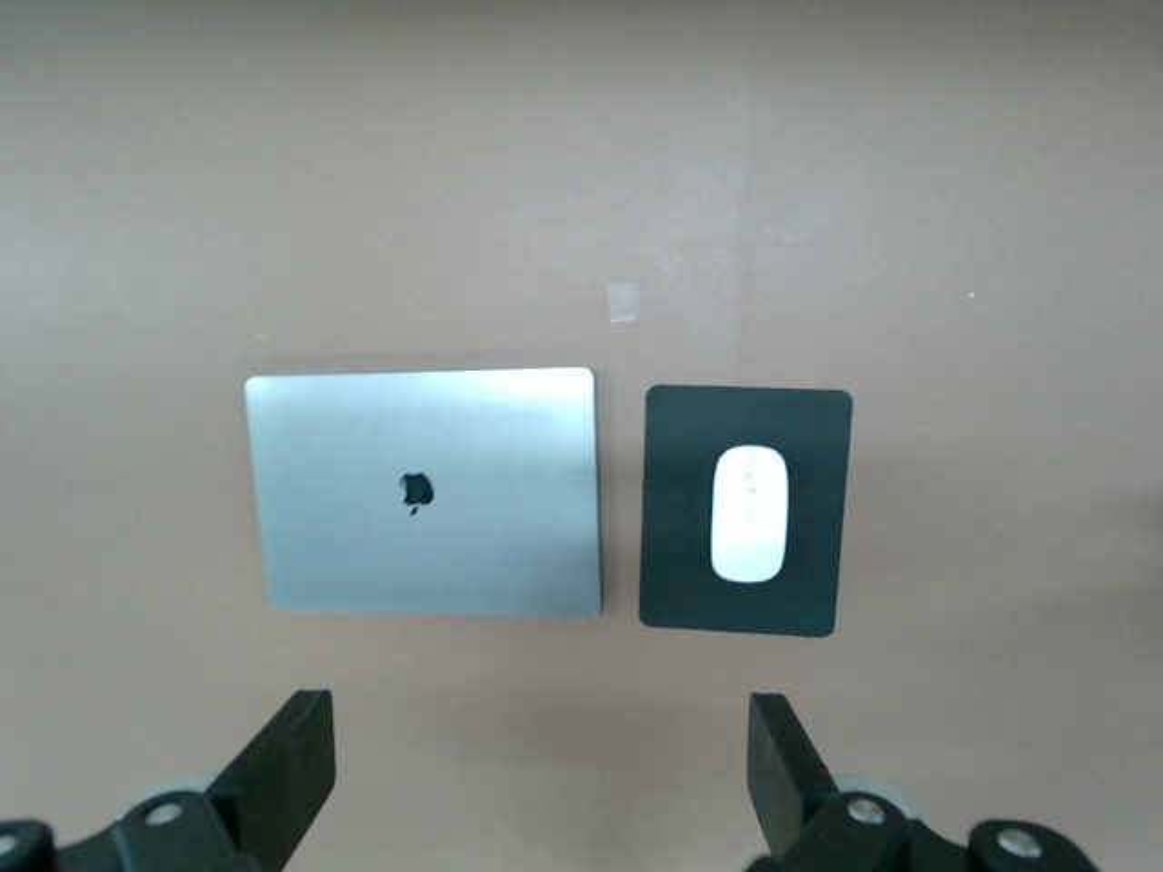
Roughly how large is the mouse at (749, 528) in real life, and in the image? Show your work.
Physical size ≈ 11.4 cm
Opposite edges: (749, 445), (749, 582)
Size in the image = 582 − 445 = 137 px
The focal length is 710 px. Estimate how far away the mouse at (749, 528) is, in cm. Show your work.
Distance = focal length × physical size ÷ size in the image = 710 × 11.4 ÷ 137 = 59.1 cm
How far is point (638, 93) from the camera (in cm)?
53.5
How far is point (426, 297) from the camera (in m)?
0.582
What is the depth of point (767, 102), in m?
0.525
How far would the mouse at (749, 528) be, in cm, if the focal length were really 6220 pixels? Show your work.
Distance = focal length × physical size ÷ size in the image = 6220 × 11.4 ÷ 137 = 517.6 cm
